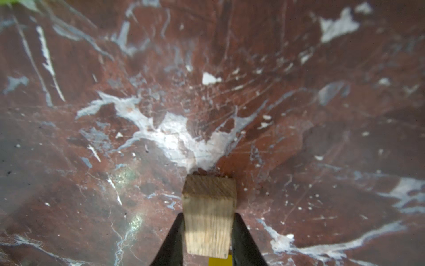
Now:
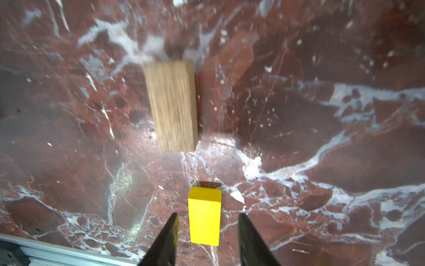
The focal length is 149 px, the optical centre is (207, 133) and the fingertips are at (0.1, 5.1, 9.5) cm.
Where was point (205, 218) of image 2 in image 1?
out of view
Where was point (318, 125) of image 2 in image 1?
[370, 213]
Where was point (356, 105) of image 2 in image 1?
[423, 199]
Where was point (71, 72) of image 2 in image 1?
[69, 142]
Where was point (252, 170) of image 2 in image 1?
[281, 244]
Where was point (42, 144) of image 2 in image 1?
[38, 203]
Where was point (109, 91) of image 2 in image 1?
[117, 164]
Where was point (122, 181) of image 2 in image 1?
[131, 241]
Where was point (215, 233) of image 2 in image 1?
out of view
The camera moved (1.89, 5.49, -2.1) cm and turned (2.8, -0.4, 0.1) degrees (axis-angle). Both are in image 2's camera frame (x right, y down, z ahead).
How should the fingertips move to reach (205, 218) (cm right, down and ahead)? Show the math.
Match in image 1: out of view, so can't triangulate
Depth by eye ≈ 14.3 cm
Right of the camera ≈ -0.2 cm
Down from the camera ≈ 7.6 cm
Offset = (right, down, depth) − fingertips = (-0.2, 7.6, 14.3) − (0.1, 5.1, 9.5) = (-0.3, 2.5, 4.8) cm
If I closed now, would that point be between the fingertips? no
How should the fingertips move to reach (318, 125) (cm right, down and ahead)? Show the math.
Match in image 1: (370, 213)
Lens distortion: small
Without the rotation = (370, 213) rotated by (-2.8, 0.4, -0.1) degrees = (377, 223)
Disparity in y = 223 − 125 = 98 px
Pixels from centre = 223 − 133 = 90 px
Depth = (focal length × move down − pixels from centre × move ahead) ÷ disparity = (149 × 5.49 − 90 × (-2.1)) ÷ 98 = (818.01 − (-189)) ÷ 98 = 1007.01 ÷ 98 = 10.3 cm
Right of the camera = (x − centre x) × depth ÷ focal length = (318 − 207) × 10.3 ÷ 149 = 7.7 cm
Down from the camera = (y − centre y) × depth ÷ focal length = (125 − 133) × 10.3 ÷ 149 = -0.6 cm
Offset = (right, down, depth) − fingertips = (7.7, -0.6, 10.3) − (0.1, 5.1, 9.5) = (7.6, -5.7, 0.8) cm
If I closed now, would that point be between the fingertips? no
